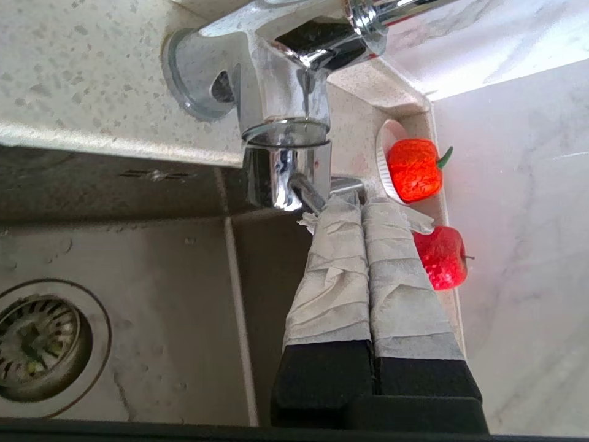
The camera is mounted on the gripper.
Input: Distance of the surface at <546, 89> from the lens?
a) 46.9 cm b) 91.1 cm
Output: a)
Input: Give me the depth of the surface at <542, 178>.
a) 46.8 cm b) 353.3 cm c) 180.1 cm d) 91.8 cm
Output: a)
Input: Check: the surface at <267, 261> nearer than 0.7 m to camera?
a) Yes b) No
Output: a)
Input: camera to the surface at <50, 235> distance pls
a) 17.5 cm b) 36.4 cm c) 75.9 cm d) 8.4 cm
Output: b)
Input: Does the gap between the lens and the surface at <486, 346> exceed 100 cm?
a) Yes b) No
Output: b)
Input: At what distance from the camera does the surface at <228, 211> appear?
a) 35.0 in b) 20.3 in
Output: b)
